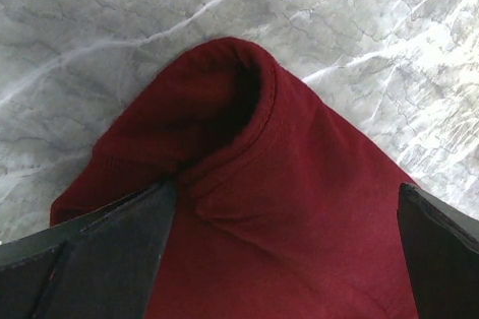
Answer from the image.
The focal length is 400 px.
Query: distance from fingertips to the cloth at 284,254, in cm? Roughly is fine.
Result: Around 6 cm
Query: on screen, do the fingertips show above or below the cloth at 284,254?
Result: Above
